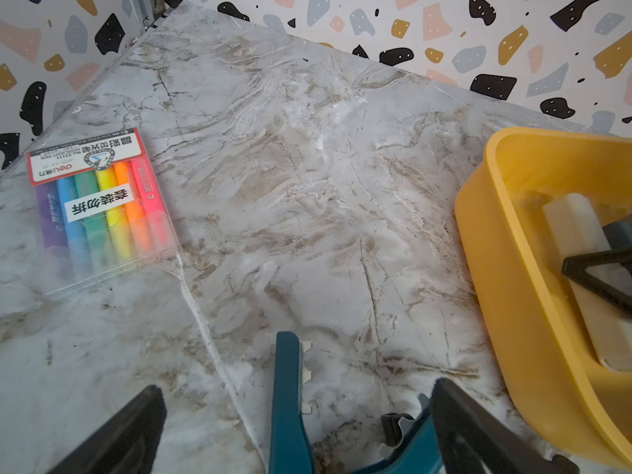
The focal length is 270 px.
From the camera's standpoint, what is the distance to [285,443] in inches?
5.71

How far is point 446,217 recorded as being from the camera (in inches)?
11.21

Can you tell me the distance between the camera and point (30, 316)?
170mm

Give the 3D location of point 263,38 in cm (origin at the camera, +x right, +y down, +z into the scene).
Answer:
(-7.5, -25.8, 37.4)

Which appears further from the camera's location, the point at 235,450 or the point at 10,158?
the point at 10,158

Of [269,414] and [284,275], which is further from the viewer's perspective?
[284,275]

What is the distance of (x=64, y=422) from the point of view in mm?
148

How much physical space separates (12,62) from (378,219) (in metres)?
0.403

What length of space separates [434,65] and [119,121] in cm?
41.0

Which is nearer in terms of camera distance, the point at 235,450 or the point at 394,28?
the point at 235,450

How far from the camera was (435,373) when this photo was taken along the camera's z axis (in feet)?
0.685

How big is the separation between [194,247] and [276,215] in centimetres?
7.8

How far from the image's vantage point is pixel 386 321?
220 millimetres

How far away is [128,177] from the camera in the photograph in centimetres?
21.8

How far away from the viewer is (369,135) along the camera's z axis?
0.322m

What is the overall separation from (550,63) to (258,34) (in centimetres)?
38.3

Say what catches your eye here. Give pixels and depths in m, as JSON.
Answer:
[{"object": "marble table", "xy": [286, 164], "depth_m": 0.278}, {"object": "highlighter packet", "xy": [98, 205], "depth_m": 0.202}]

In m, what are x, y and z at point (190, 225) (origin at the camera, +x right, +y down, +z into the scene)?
(-0.111, -0.009, 0.226)
